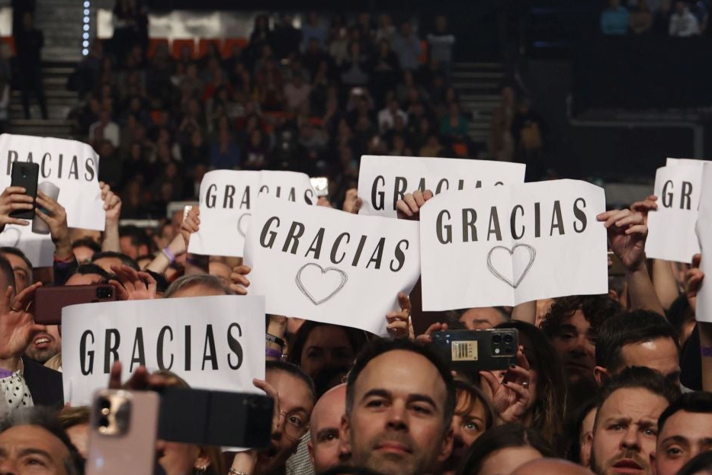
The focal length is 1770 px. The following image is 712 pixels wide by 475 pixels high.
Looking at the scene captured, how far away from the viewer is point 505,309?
7726mm

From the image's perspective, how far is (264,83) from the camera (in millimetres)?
20984

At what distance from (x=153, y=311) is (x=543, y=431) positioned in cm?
143

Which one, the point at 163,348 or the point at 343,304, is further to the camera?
the point at 343,304

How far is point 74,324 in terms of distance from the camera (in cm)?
537

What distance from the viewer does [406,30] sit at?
22.0 metres

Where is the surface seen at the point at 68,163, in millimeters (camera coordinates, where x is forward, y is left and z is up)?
(9444, 1524, 394)

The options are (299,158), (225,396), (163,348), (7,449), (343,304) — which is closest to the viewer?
(225,396)

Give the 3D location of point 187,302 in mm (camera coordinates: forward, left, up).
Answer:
(5308, 501, -193)

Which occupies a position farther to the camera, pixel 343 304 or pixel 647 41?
pixel 647 41

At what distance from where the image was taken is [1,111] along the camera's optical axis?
69.5 feet

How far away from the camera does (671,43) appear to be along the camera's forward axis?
2043 centimetres

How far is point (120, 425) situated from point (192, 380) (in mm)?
2177

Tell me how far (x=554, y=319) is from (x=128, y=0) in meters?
16.1

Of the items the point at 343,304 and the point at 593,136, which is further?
the point at 593,136

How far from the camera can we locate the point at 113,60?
854 inches

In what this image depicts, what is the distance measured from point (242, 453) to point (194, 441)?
1.93 m

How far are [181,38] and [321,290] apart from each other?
16.9 metres

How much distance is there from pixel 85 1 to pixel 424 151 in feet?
22.7

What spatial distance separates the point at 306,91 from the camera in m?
20.8

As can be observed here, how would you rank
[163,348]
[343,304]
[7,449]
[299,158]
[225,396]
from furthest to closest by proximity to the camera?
[299,158] → [343,304] → [163,348] → [7,449] → [225,396]

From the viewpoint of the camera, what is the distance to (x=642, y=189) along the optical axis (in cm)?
1999

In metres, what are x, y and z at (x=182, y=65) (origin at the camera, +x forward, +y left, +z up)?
(21.21, 2.08, 2.06)
